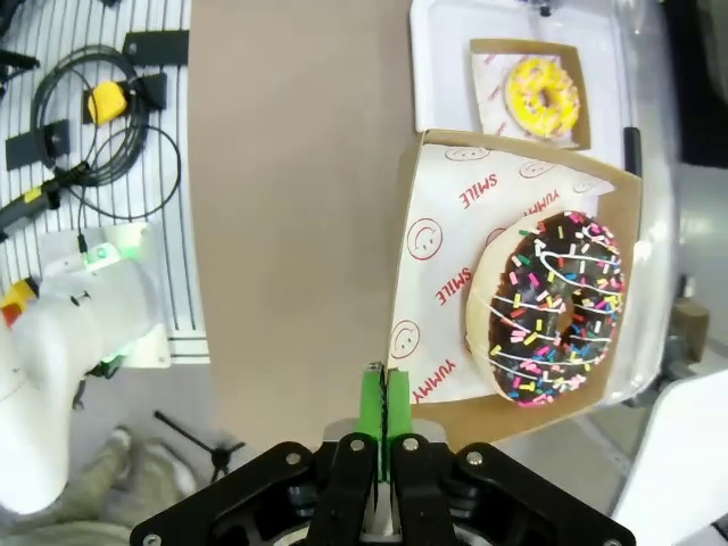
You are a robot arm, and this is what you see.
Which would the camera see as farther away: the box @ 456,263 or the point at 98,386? The point at 98,386
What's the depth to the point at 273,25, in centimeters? 39.2 centimeters
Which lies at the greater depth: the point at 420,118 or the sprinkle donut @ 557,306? The point at 420,118
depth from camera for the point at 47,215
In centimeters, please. 54.1 centimeters
